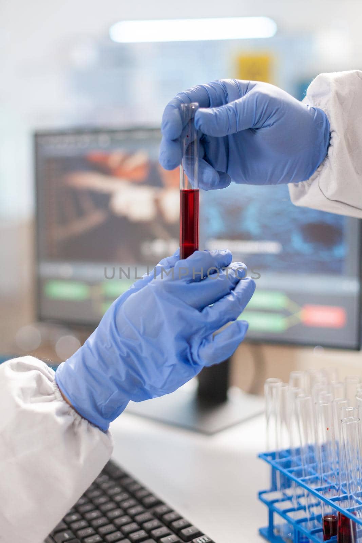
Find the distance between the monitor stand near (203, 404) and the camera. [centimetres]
approximately 124.4 cm
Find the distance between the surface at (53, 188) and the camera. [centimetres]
approximately 148.4 cm
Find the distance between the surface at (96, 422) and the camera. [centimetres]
approximately 80.1 cm
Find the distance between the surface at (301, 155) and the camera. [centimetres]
approximately 86.5 cm
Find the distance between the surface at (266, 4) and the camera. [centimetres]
approximately 181.3 cm
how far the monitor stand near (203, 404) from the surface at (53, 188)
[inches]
approximately 20.6 in
